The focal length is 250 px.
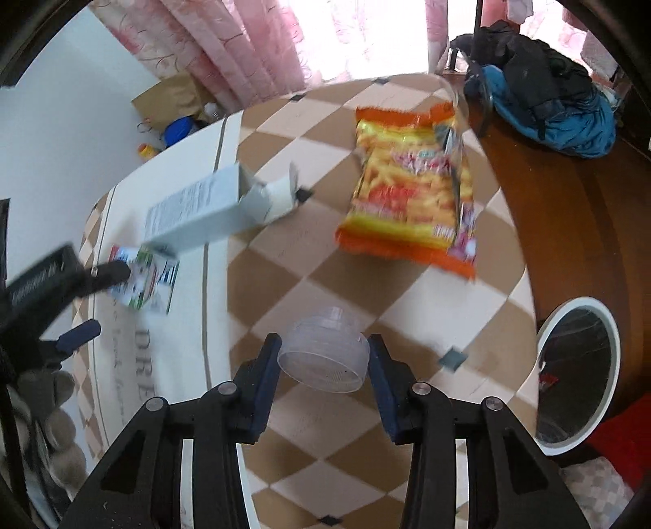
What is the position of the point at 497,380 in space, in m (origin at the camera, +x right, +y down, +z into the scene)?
(0.100, 0.060, 0.110)

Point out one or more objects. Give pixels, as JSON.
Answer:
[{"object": "clear plastic cup", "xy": [324, 353]}]

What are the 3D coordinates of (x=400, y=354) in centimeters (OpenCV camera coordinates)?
(4.2, 4.3, 12.9)

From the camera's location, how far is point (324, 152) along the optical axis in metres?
0.170

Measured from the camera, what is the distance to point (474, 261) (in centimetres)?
12.0

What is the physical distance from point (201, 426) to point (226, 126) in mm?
258

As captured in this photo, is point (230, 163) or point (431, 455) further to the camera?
point (230, 163)

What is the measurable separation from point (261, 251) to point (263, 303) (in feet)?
0.115

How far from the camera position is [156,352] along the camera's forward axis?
6.84 inches

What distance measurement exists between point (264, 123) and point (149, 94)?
851mm

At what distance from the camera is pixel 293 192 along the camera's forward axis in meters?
0.167

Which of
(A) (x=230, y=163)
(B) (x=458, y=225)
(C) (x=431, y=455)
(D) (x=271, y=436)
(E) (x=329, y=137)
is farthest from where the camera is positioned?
(A) (x=230, y=163)

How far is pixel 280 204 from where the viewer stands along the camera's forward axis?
16.6 centimetres

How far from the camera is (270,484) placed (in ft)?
0.420

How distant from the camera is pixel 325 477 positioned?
12.2 cm

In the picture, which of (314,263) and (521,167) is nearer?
(314,263)

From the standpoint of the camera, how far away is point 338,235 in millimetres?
127

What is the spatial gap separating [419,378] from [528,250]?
596 mm
